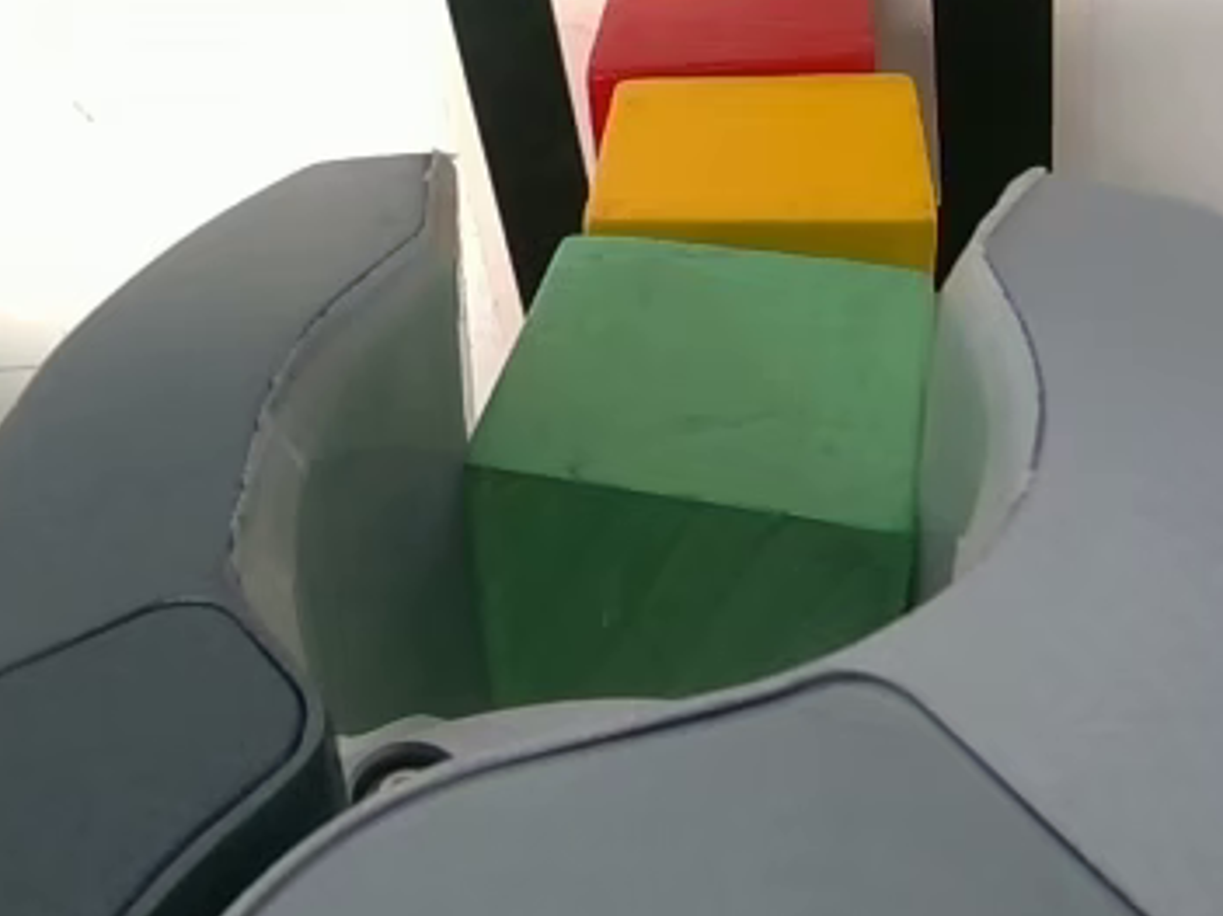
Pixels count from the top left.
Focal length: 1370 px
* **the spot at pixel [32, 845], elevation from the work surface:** 18cm
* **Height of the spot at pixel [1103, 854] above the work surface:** 18cm
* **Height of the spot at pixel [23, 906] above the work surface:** 19cm
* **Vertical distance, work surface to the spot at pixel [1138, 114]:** 0cm
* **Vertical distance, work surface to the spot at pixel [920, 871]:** 18cm
